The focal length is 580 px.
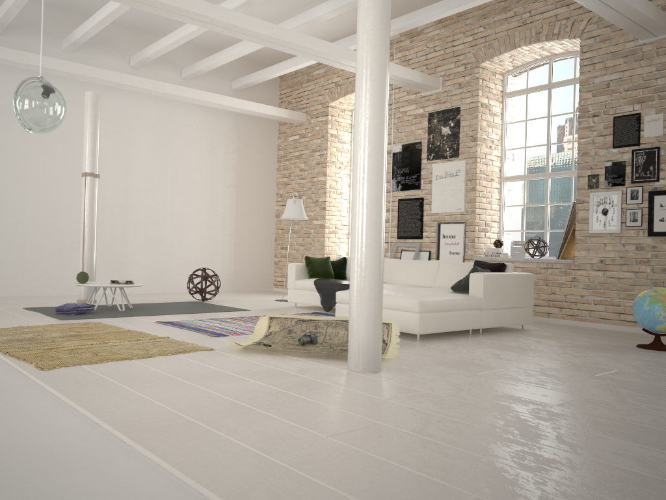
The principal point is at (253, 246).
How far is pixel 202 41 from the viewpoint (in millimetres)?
11020

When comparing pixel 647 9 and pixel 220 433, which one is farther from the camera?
pixel 647 9

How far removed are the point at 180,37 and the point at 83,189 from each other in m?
2.79

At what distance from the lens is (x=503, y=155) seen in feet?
29.7

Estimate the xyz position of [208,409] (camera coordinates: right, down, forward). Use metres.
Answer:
(-0.23, 0.85, 3.05)

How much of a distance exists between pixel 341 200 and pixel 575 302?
4.96 metres

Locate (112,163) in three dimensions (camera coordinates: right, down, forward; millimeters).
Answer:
(-2487, -1475, 10281)

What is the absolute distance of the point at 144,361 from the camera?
4301mm

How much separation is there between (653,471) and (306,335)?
10.4 feet

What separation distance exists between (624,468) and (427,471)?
0.84 meters

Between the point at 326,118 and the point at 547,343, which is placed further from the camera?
the point at 326,118

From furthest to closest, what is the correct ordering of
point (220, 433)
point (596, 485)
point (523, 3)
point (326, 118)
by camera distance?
point (326, 118), point (523, 3), point (220, 433), point (596, 485)

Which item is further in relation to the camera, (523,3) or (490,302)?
(523,3)

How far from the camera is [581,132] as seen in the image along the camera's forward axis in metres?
7.50

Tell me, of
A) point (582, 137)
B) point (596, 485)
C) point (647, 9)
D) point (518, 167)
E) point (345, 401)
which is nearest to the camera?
point (596, 485)

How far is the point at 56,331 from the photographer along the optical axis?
5642 mm

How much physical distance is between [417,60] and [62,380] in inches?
321

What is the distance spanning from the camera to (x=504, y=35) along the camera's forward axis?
8375 mm

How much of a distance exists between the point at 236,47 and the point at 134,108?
2.23 metres

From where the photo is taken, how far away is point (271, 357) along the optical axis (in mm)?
4611

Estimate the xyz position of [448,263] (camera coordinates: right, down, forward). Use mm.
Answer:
(2544, 212, 7549)

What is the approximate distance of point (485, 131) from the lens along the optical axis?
8.80 metres

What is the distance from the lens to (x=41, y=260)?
956 centimetres
